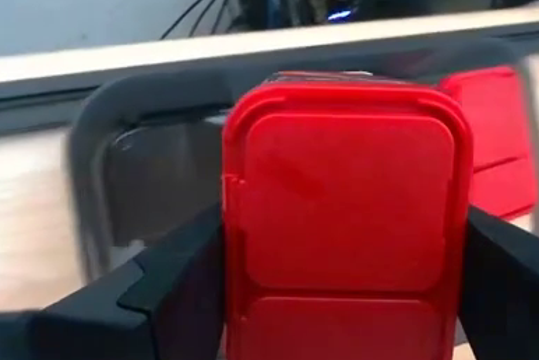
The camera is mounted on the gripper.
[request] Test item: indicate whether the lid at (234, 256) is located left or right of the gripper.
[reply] Left
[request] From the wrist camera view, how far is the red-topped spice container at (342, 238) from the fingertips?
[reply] 2.6 cm
